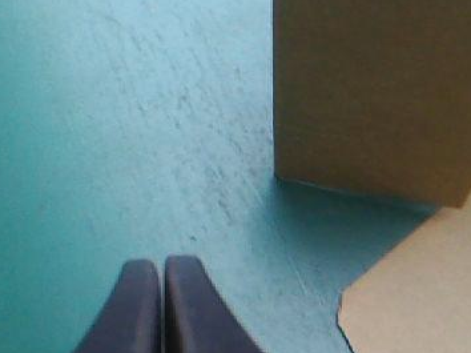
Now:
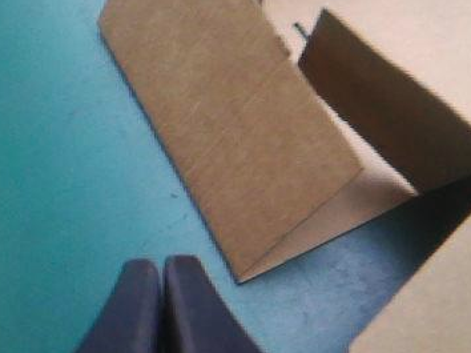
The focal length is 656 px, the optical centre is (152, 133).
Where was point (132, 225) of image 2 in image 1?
hidden
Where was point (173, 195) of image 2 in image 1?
hidden
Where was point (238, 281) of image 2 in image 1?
out of view
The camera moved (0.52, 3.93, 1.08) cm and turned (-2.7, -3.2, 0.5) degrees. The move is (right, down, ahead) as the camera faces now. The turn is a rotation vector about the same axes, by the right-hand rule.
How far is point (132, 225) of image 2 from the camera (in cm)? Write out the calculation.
Same point in image 1: hidden, so can't triangulate
Estimated depth ≈ 34.7 cm
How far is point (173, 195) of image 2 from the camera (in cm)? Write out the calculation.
Same point in image 1: hidden, so can't triangulate
Estimated depth ≈ 35.1 cm
